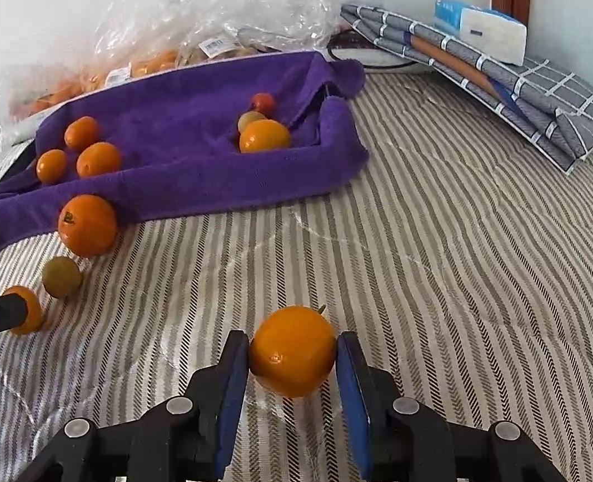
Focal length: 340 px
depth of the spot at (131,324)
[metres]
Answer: 0.168
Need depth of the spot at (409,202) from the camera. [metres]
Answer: 0.211
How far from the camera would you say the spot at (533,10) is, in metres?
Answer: 0.375
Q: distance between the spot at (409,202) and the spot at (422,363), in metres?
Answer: 0.108
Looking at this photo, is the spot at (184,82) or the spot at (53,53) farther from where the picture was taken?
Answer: spot at (53,53)
